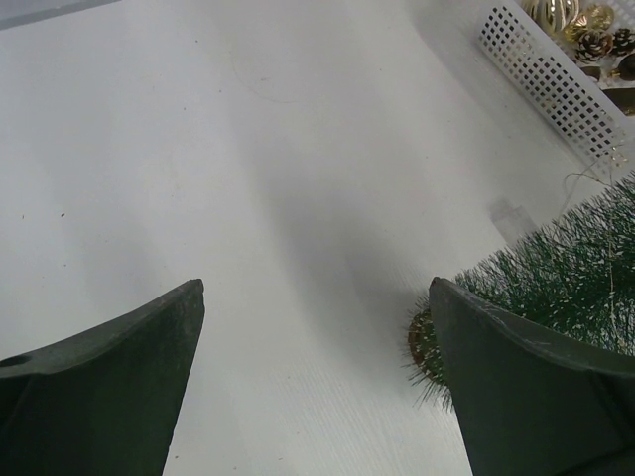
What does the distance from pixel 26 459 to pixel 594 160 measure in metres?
0.60

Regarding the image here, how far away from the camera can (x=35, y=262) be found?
15.83 inches

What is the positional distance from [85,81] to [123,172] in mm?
131

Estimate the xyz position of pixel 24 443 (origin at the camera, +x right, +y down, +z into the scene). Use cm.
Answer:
(-4.8, 3.3, 6.2)

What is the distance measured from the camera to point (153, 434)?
104 mm

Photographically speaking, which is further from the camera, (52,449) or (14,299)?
(14,299)

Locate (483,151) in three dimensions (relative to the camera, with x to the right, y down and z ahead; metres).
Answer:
(0.212, -0.117, 0.502)

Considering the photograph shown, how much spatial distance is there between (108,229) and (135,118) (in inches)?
5.50

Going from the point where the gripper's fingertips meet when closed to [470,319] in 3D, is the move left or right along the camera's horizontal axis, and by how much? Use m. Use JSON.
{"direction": "right", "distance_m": 0.044}

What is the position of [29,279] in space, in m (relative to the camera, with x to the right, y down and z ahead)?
(-0.302, 0.039, 0.397)

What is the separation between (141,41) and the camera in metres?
0.49

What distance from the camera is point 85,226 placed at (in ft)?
1.37

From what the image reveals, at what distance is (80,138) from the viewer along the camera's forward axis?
0.44 metres

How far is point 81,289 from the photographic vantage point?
1.314 ft

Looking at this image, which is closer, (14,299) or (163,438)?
(163,438)

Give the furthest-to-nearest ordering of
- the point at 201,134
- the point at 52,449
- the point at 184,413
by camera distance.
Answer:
the point at 201,134 → the point at 184,413 → the point at 52,449

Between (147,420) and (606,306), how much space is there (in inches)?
9.61

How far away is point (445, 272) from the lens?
1.481ft

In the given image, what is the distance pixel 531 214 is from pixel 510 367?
1.506 ft

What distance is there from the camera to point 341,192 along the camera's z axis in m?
0.46

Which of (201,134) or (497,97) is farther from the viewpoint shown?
(497,97)

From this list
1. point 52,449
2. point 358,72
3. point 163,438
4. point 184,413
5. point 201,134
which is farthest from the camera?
point 358,72

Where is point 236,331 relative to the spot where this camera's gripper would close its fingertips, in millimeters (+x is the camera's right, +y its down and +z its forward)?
(-87, 78, 258)

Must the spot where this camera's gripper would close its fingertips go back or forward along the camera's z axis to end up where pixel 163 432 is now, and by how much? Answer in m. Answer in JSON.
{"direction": "back", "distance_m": 0.039}

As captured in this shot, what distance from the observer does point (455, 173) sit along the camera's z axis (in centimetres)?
48.8

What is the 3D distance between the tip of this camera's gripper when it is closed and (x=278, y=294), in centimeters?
28.0

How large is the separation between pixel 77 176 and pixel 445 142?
44.3 centimetres
